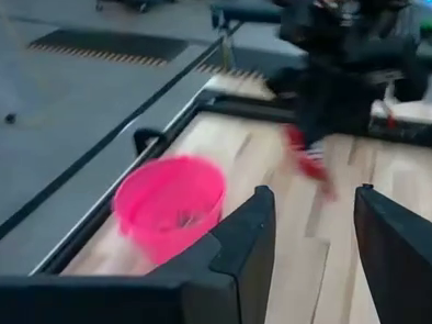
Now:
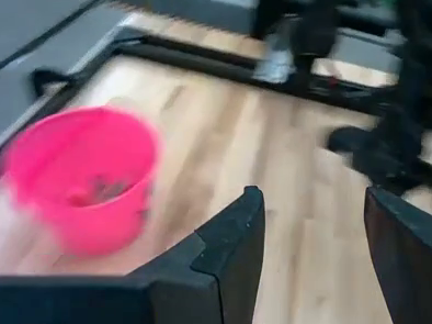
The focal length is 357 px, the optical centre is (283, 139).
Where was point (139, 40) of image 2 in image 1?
[216, 98]
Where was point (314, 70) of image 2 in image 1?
[372, 112]
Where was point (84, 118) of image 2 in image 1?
[171, 165]
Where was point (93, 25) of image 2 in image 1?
[187, 89]
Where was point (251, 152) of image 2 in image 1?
[311, 189]
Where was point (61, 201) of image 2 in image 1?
[155, 232]
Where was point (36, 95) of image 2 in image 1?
[138, 150]
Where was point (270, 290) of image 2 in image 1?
[325, 313]
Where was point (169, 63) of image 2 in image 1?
[241, 115]
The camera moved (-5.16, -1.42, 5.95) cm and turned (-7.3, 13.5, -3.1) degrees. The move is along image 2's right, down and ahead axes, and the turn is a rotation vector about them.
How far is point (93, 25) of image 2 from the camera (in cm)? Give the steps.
In image 1: (187, 89)
Lens distortion: small
Without the rotation = (187, 89) rotated by (7.3, -13.5, 3.1) degrees = (89, 25)
Parallax in x = 89 - 93 = -4 px, too small to triangulate
Estimated depth ≈ 229.7 cm
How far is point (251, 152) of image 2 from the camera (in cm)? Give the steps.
In image 1: (311, 189)
Lens distortion: small
Without the rotation = (311, 189) rotated by (7.3, -13.5, 3.1) degrees = (225, 142)
Parallax in x = 225 - 251 = -26 px
Pixels from centre = 225 - 283 = -58 px
Depth = (focal length · move right - pixels from centre · move ahead) / parallax = (357 · (-5.16) - (-58) · 5.95) / (-26) = (-1842.12 - (-345.1)) / (-26) = -1497.02 / (-26) = 57.6 cm
